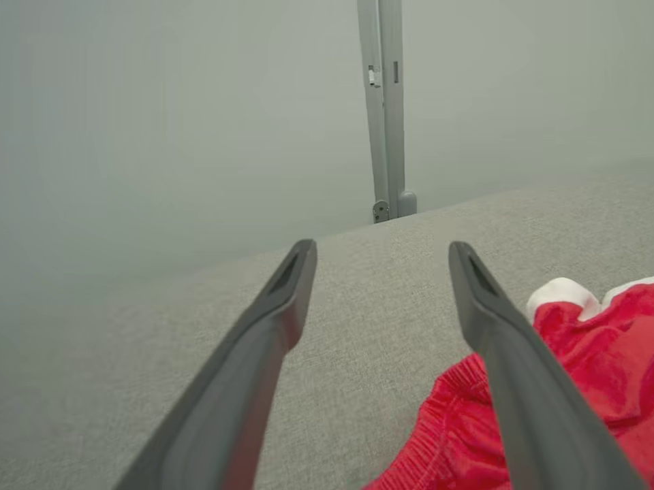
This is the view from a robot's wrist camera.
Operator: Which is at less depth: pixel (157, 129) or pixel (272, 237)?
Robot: pixel (157, 129)
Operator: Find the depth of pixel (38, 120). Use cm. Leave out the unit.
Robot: 51.0
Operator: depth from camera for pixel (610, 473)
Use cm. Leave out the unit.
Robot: 4.5
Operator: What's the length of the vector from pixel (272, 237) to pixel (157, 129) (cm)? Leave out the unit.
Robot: 27.2
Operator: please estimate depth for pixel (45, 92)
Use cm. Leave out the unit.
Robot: 49.2
